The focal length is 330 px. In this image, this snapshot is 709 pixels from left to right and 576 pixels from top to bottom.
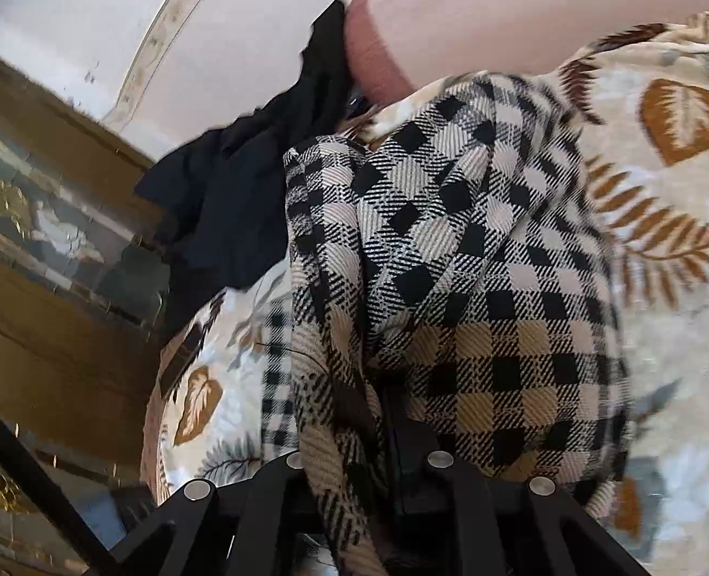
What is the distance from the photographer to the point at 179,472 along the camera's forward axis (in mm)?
392

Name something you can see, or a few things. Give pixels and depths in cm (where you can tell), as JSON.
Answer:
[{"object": "checked shirt", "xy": [449, 261]}, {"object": "wood-and-glass cabinet", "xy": [44, 239]}, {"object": "blanket", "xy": [692, 261]}, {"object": "dark garment", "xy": [249, 196], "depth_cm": 47.7}]

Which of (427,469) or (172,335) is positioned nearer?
(427,469)

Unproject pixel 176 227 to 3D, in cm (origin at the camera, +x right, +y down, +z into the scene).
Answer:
(-35.6, -12.5, 58.7)

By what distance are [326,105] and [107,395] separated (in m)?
0.988

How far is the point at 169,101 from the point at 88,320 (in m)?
0.741

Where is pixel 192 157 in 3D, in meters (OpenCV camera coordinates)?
(-0.305, -0.249, 0.535)

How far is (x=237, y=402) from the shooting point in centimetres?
37.7

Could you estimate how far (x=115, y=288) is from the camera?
2.809 feet

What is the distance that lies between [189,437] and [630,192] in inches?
23.69

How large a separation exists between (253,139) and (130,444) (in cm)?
96.8

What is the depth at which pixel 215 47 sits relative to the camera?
66.9 centimetres

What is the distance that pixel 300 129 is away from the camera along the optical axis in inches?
20.16

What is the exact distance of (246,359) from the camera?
1.260ft

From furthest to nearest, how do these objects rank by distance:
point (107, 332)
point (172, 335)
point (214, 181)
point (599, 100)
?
point (107, 332)
point (172, 335)
point (214, 181)
point (599, 100)

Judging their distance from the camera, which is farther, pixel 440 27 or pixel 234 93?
pixel 234 93

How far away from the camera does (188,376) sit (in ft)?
1.683

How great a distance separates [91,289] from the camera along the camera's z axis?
78.5 centimetres
